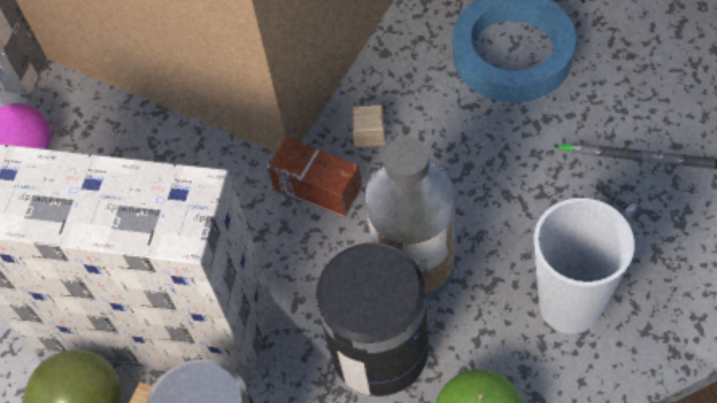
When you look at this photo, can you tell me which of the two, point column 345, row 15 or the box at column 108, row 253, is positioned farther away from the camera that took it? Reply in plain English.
Point column 345, row 15 is the farther one.
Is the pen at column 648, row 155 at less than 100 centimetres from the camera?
Yep.
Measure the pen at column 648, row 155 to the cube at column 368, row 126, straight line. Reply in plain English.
Around 23.5 centimetres.
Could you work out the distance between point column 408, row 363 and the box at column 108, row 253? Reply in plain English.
22.7 centimetres
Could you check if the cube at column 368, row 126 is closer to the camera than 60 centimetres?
Nope.
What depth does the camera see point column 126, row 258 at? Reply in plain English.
It's 64.1 centimetres away.
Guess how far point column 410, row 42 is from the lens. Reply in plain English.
Estimated at 94.5 centimetres.
